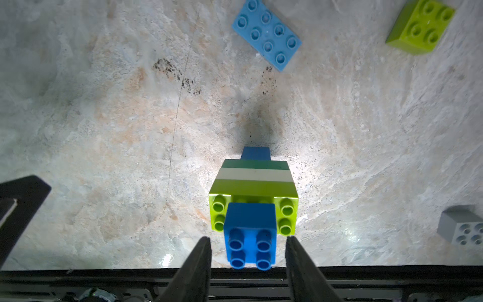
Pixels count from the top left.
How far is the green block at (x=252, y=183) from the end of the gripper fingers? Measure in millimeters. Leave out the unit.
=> 45
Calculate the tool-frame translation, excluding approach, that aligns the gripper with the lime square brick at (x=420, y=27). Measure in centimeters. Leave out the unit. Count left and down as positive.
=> -14.9, -11.0
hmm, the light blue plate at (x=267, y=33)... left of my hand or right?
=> right
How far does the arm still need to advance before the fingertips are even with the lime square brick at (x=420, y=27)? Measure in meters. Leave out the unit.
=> 0.112
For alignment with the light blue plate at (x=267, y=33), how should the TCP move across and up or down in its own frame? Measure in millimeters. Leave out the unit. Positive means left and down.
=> -18, -107
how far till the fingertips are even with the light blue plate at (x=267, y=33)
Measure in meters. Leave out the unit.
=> 0.130
